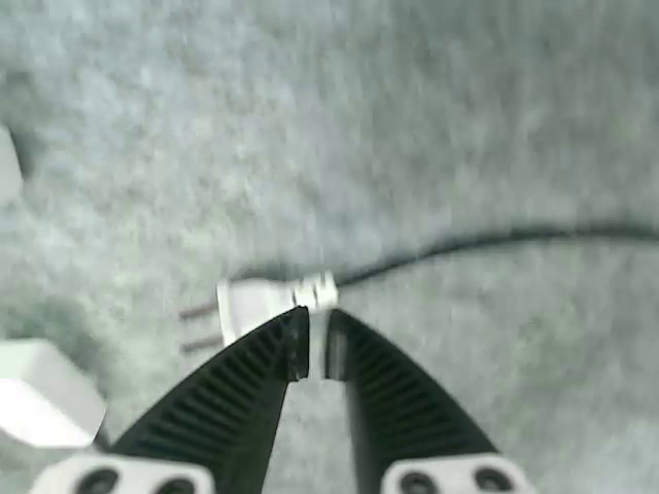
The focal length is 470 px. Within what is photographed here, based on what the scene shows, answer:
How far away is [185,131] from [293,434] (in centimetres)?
15.2

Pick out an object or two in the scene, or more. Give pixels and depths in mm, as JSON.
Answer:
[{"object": "white plug", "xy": [258, 303], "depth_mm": 170}]

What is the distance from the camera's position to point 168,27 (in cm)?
12.3

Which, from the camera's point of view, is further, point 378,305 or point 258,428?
point 378,305

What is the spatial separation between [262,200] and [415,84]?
5.8cm

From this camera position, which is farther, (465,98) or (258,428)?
(465,98)

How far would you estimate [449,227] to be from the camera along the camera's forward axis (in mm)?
153

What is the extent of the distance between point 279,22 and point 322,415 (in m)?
0.162

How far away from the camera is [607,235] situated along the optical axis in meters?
0.153

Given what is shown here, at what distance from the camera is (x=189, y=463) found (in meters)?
0.077

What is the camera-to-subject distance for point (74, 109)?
0.449ft

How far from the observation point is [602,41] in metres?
0.121

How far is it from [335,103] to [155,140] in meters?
0.055

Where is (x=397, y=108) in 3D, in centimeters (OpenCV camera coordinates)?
(2.1, -3.8, 13.2)

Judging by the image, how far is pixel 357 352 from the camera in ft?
0.361

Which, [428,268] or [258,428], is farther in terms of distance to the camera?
[428,268]

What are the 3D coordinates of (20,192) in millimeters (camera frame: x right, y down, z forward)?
(-98, -16, 152)

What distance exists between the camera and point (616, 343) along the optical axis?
180mm
